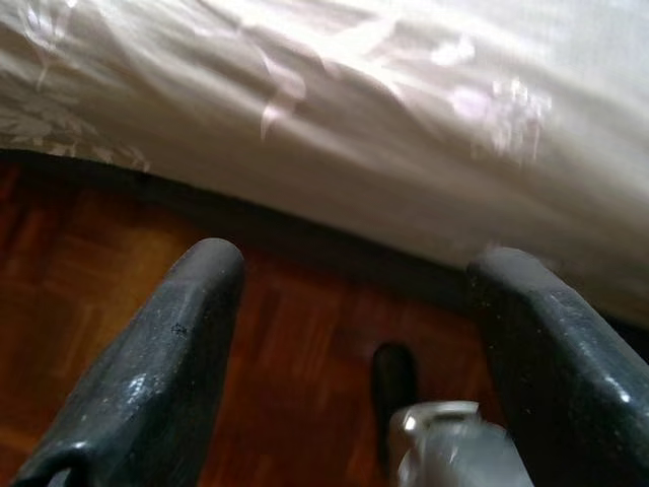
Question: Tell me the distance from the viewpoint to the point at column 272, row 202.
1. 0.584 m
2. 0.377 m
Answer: 2.

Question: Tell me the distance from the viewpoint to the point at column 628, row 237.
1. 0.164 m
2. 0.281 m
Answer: 2.

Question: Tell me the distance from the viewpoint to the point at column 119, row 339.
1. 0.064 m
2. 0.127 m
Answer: 1.

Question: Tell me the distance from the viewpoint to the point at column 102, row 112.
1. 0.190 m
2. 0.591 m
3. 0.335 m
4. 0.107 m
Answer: 3.

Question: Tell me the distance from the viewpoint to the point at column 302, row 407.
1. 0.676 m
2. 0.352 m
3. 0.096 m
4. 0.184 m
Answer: 1.

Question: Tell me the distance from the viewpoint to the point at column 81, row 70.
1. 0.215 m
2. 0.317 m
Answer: 2.

